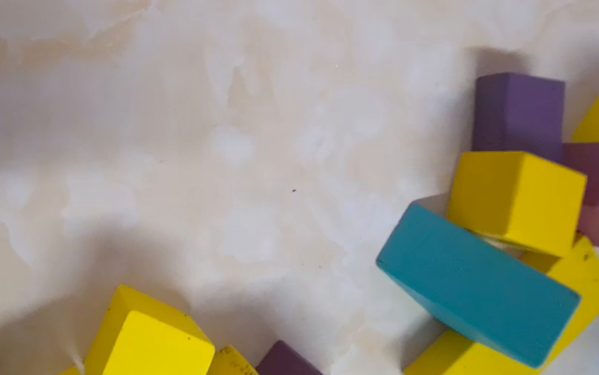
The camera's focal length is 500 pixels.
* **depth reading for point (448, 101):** 22.7cm
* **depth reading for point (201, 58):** 17.5cm
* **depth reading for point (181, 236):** 17.5cm
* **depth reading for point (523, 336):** 20.0cm
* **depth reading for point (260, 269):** 19.1cm
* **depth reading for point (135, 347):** 14.1cm
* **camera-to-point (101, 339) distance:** 15.2cm
